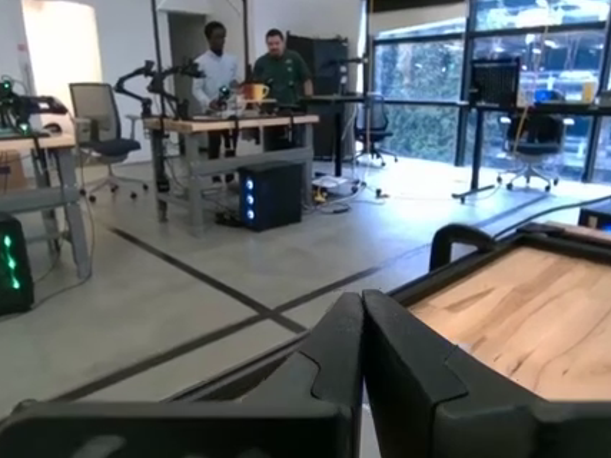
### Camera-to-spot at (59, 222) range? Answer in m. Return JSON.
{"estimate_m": 2.99}

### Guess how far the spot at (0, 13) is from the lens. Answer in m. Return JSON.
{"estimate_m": 3.93}

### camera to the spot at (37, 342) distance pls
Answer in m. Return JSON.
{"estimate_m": 2.07}

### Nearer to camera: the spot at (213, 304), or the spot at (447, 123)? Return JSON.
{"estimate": "spot at (213, 304)"}

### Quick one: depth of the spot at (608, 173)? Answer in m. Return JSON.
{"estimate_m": 4.25}

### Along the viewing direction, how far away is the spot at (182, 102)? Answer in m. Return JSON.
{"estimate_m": 3.34}

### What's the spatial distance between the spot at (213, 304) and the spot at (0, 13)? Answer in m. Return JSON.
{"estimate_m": 3.40}

